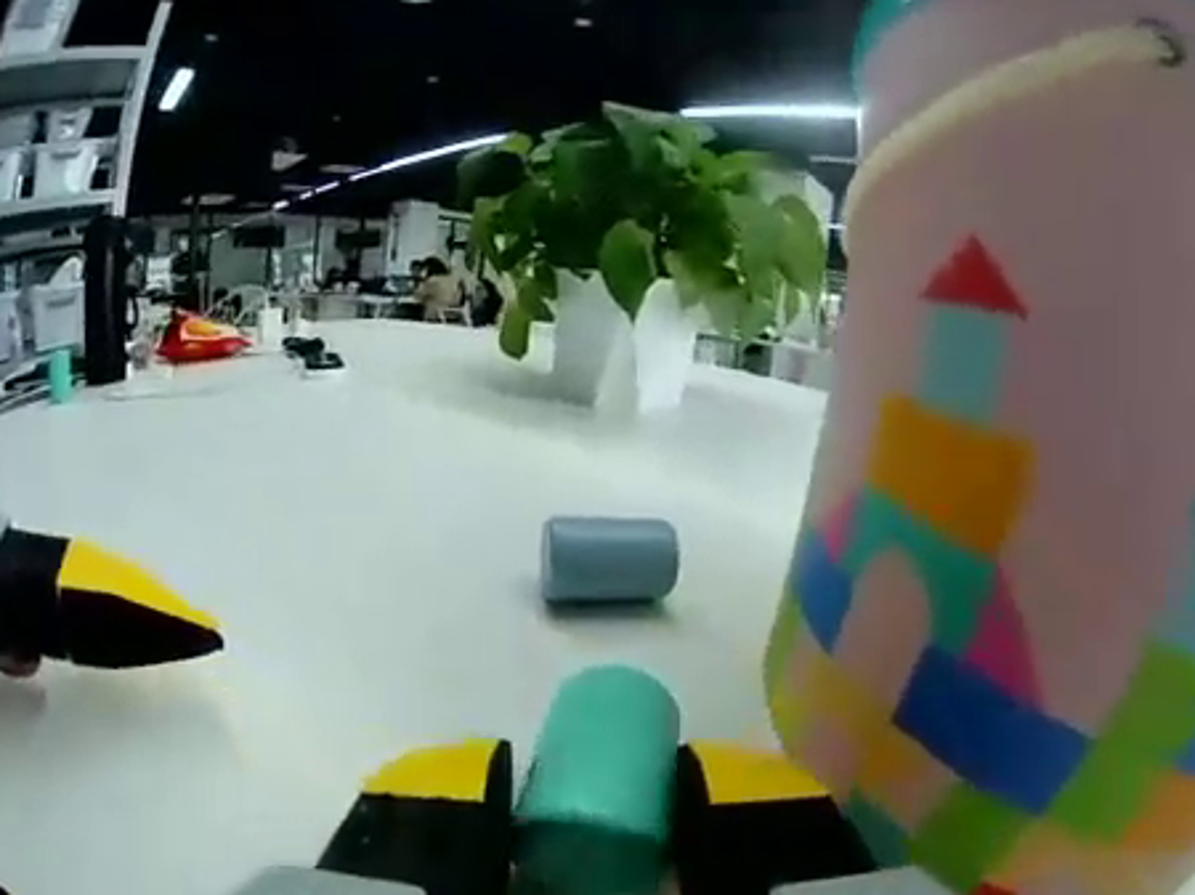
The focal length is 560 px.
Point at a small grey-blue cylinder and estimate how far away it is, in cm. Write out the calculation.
Location: (596, 561)
Endpoints: (543, 560), (678, 560)
Apparent size = 678 - 543 = 135 px
Actual size ≈ 4.6 cm
Distance = focal length · actual size / apparent size = 560 · 4.6 / 135 = 19.1 cm
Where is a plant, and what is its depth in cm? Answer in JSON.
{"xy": [620, 197], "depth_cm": 41.5}
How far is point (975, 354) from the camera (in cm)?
7.7
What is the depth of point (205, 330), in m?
0.687
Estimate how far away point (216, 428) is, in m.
0.360
